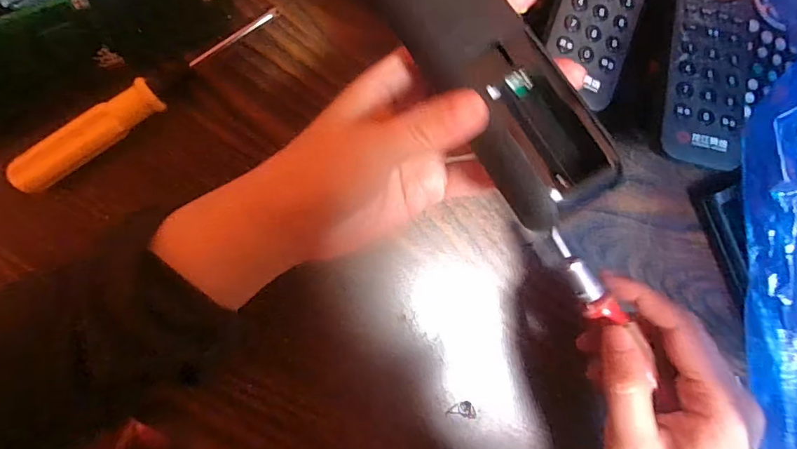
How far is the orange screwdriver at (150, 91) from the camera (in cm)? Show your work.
Edge pixels: (12, 185), (277, 12)
Actual size across the line of sight ≈ 16.9 cm
Size in pixels = sqrt((277 - 12)^2 + (185 - 12)^2) = 316 px
Focal length ≈ 470 px
Distance from the camera = focal length * actual size / size in pixels = 470 * 16.9 / 316 = 25.1 cm
